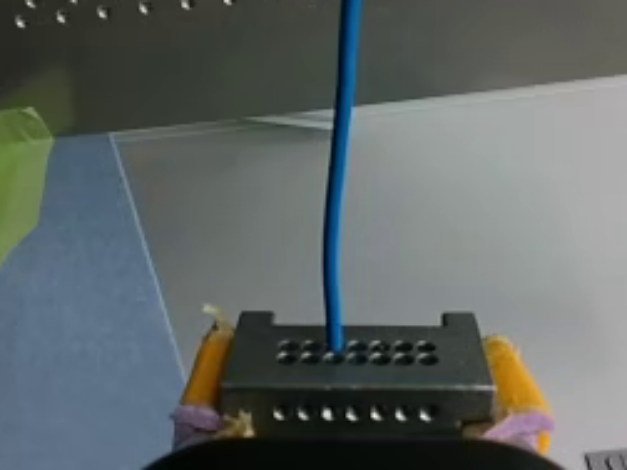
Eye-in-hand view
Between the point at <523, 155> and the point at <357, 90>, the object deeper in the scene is the point at <523, 155>.
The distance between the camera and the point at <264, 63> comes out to 38.3 centimeters.
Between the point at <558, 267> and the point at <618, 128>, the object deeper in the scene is the point at <558, 267>.
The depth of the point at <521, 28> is 36.9 centimeters.
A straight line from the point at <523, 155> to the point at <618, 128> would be 7.2 centimeters long.
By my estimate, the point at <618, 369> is 72.7 centimeters from the camera.
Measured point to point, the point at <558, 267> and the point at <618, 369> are 15.7 centimeters apart.
